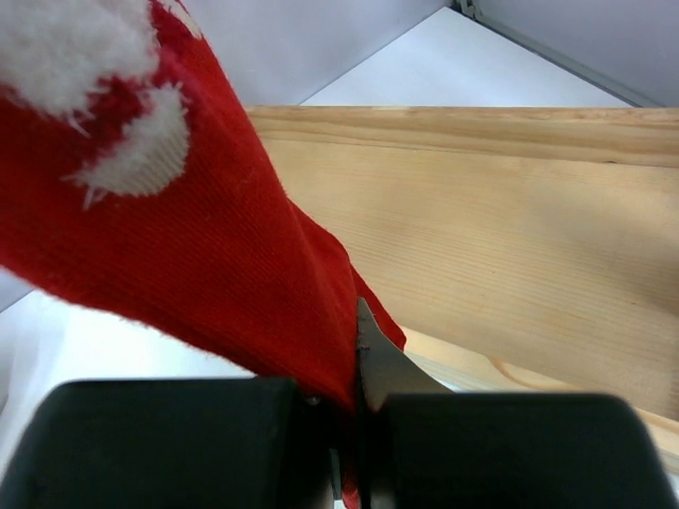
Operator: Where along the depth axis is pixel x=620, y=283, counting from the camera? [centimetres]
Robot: around 29.3 centimetres
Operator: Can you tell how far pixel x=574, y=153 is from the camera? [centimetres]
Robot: around 35.4 centimetres
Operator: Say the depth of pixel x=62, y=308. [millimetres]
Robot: around 592 millimetres
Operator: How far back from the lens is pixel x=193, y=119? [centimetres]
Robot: around 5.4 centimetres
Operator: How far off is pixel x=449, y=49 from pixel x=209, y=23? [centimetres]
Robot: around 30.9 centimetres
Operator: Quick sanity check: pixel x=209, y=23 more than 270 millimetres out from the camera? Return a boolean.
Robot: true
